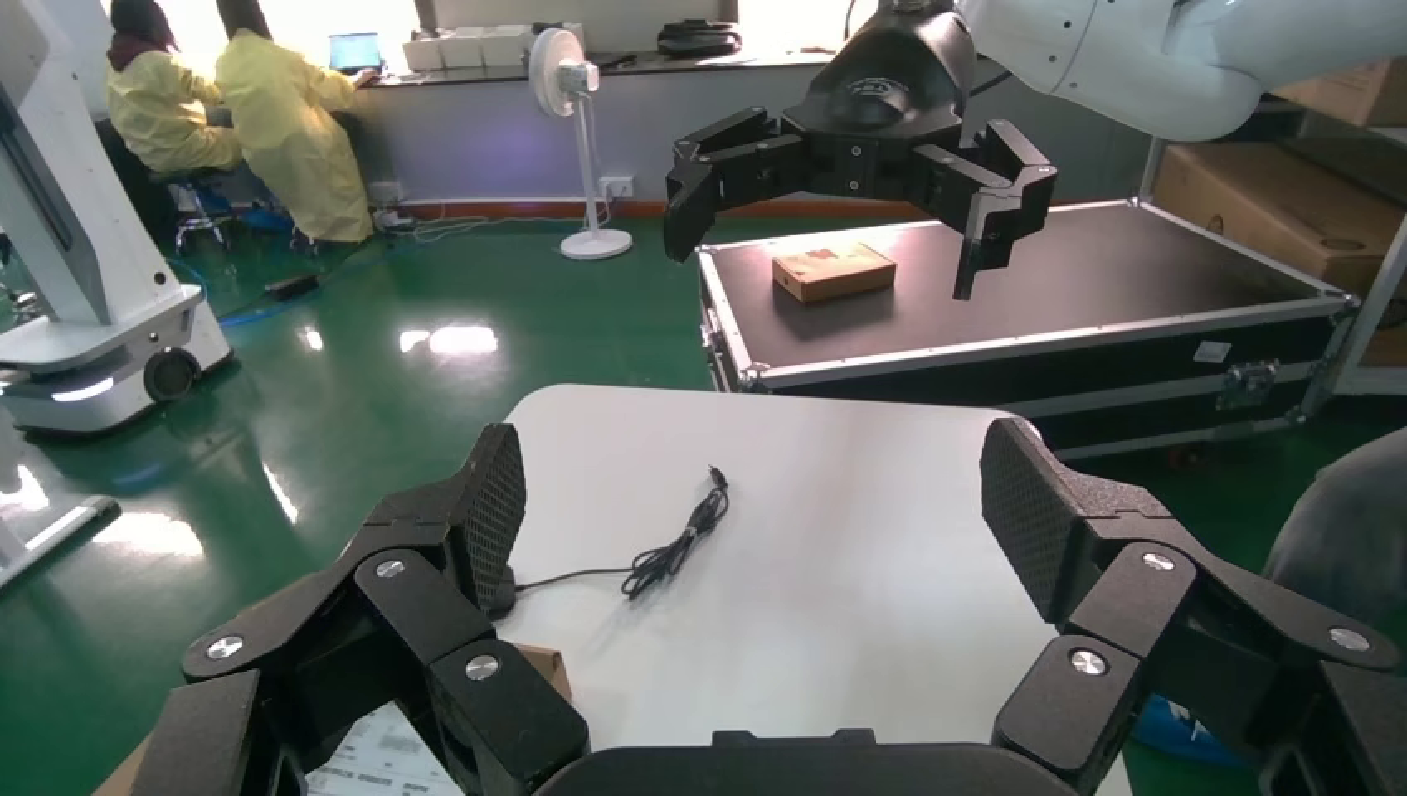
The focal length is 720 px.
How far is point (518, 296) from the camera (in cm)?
287.6
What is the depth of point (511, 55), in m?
3.272
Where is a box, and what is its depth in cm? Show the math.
Location: (818, 274)
Endpoints: (776, 283), (892, 260)
Size in the image = √((892 − 776)² + (283 − 260)²) = 118 px
Physical size ≈ 27.0 cm
Depth = focal length × physical size ÷ size in the image = 720 × 27.0 ÷ 118 = 164.7 cm
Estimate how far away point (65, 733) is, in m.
1.288
